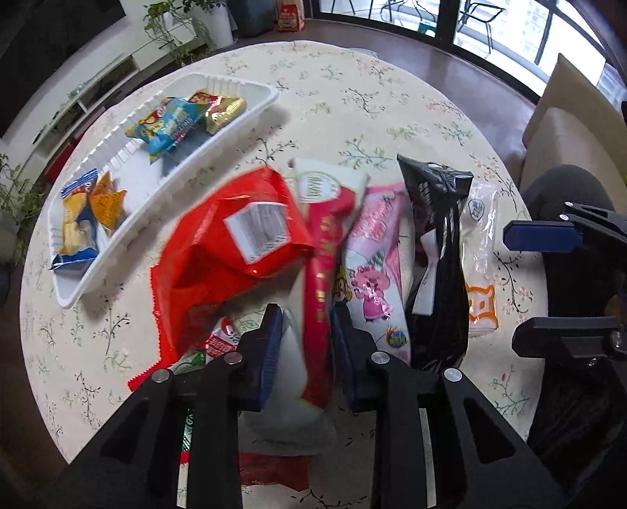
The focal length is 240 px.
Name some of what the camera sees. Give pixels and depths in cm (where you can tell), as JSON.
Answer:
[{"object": "red-and-white packet", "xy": [323, 274], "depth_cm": 10.8}, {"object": "white tray", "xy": [172, 172]}]

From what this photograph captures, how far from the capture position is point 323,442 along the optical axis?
94 millimetres

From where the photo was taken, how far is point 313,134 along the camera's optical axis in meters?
0.199

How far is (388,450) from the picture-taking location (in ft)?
0.130

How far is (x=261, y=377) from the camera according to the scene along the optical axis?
0.068 metres

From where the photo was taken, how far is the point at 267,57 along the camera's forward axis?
0.284 m

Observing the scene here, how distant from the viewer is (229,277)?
0.110 metres

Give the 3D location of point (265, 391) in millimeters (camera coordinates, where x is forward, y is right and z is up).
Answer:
(68, -13, -45)

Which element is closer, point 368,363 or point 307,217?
point 368,363

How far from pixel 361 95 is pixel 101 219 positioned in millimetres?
284

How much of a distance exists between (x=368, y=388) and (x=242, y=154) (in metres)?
0.193

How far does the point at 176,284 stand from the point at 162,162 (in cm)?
17.1

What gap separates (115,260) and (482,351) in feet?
0.887

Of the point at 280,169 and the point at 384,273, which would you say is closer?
the point at 384,273

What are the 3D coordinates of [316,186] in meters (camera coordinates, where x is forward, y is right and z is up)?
(0.126, 0.006, 0.034)

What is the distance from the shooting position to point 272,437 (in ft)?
0.298

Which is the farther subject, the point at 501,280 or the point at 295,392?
the point at 501,280

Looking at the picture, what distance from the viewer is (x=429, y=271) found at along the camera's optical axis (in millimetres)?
106
